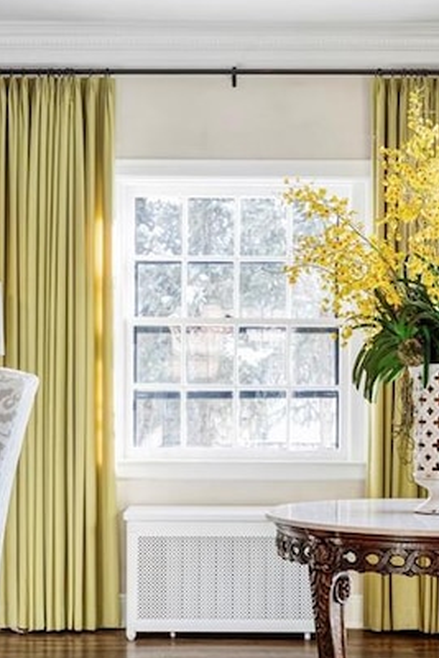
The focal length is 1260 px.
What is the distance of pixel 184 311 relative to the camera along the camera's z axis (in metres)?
6.30

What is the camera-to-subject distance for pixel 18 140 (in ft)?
19.9

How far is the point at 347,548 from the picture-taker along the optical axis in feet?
11.5

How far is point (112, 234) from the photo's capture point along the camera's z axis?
6068mm

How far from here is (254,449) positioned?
6182 mm

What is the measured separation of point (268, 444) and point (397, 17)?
2116mm

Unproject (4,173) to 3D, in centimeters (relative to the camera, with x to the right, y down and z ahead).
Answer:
(-103, -73, 607)

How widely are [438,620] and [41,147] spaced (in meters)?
2.95

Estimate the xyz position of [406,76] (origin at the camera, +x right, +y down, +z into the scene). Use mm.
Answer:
(896, -1198, 6127)

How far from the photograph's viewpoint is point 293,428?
6261 millimetres

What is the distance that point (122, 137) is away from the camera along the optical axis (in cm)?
619

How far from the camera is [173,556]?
580 centimetres

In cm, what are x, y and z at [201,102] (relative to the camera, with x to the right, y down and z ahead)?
(-9, -109, 620)

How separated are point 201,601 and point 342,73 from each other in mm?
2608

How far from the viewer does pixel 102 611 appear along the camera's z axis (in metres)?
5.98

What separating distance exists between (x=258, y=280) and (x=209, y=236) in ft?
1.08

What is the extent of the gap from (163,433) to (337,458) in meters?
0.87

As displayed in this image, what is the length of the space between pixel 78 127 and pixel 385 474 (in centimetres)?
222
